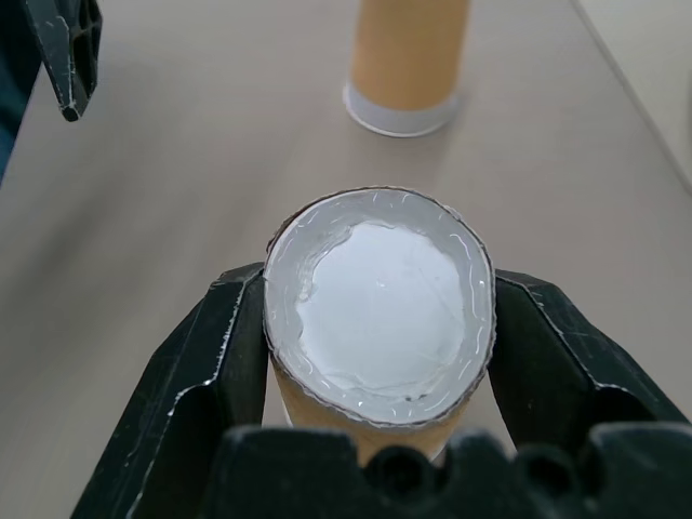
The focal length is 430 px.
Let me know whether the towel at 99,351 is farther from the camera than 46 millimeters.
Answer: not in this picture
At which pixel can you see the held cup, and how far away, in mm?
Answer: 377,304, 91 millimeters
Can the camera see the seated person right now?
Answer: no
